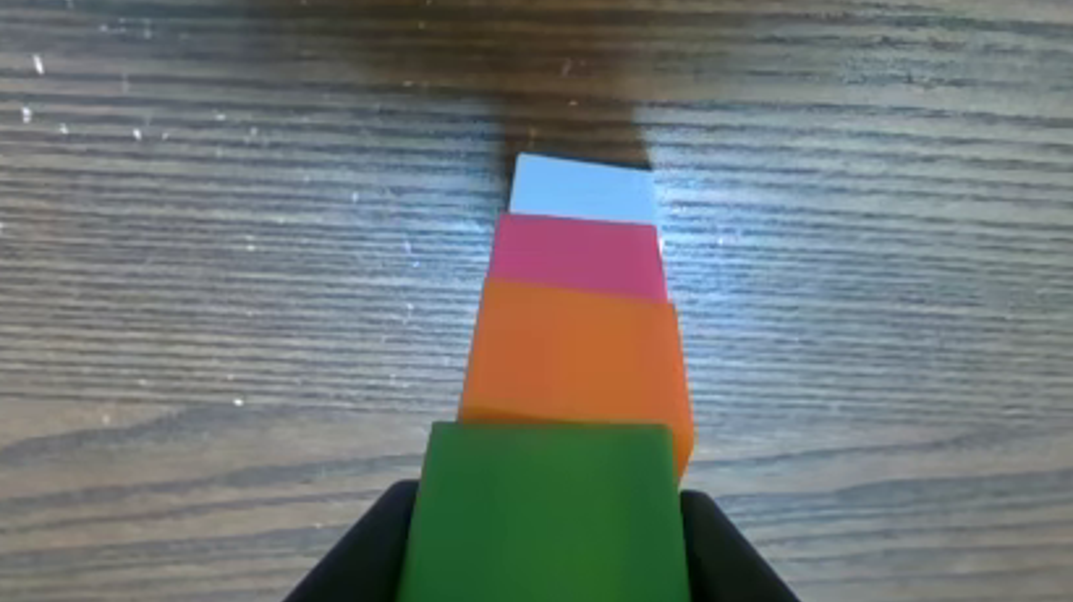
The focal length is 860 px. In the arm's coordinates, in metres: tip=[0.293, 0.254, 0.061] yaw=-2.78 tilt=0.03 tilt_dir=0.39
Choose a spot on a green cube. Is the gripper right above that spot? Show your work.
Green cube: pixel (545, 532)
Going straight down, the gripper lands at: (563, 234)
Gap right in the picture: about 0.000 m
Gap up in the picture: about 0.014 m, ignoring height (the point only appears below the landing spot because of the viewpoint)
Picture right, in the arm's axes = (cos(yaw), sin(yaw)) = (cos(-2.78), sin(-2.78)) = (-0.935, -0.354)
Picture up, in the arm's axes = (-sin(yaw), cos(yaw)) = (0.354, -0.935)
Move = gap right * picture right + gap up * picture up = 0.000 * (-0.935, -0.354) + 0.014 * (0.354, -0.935) = (0.005, -0.013) m
Target = tip + move = (0.293, 0.254) + (0.005, -0.013) = (0.298, 0.241) m
Length of the move = sqrt(0.005^2 + (-0.013)^2) = 0.014 m
Lined up (within 0.02 m)? 0.014 < 0.02, so yes
